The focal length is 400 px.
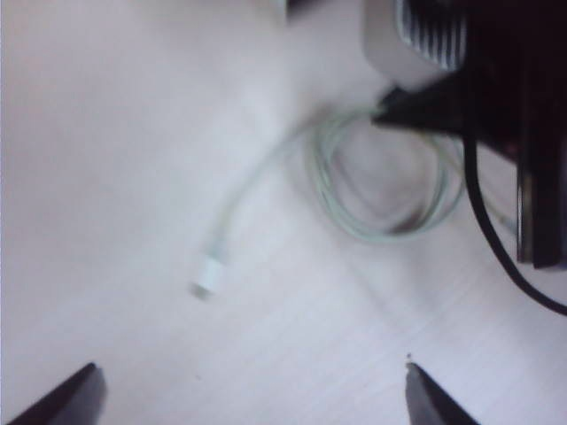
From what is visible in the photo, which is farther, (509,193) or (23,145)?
(509,193)

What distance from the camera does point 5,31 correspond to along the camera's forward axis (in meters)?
0.220

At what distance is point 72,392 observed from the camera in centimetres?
8.2

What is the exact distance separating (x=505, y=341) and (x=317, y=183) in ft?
0.527

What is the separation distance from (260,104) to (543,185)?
0.155 m

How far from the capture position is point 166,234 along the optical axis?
232 mm

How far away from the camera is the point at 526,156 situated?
0.156 metres

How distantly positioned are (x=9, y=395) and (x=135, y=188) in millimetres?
131

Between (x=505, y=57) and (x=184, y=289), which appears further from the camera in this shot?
(x=184, y=289)

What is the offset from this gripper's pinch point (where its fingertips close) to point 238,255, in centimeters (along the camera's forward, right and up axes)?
(14.4, -2.2, 1.3)

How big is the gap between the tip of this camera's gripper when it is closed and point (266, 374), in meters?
0.155

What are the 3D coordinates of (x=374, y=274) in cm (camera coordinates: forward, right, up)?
(25.1, 5.2, -3.8)

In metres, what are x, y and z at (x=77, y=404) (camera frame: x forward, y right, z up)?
(0.082, -0.044, -0.039)

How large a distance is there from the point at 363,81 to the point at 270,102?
61 mm

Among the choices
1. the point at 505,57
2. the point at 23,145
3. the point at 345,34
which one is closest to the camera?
the point at 505,57

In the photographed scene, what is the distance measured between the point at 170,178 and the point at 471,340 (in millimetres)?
214

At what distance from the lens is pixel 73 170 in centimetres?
22.5

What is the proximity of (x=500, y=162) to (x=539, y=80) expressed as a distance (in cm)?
12.7

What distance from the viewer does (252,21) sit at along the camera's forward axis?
24.2 cm

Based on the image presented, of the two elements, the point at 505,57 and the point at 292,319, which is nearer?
the point at 505,57

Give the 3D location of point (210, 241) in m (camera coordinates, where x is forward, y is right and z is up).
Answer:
(0.236, -0.047, -0.016)

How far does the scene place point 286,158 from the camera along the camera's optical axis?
0.802 ft

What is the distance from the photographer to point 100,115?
0.228 metres

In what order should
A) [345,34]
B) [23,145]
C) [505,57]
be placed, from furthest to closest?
[345,34]
[23,145]
[505,57]

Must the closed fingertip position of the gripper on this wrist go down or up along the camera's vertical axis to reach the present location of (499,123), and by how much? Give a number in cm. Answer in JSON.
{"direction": "up", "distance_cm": 7.3}

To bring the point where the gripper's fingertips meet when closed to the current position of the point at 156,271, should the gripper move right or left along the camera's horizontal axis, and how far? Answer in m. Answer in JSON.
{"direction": "left", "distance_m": 0.068}

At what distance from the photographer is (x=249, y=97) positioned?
24.1cm
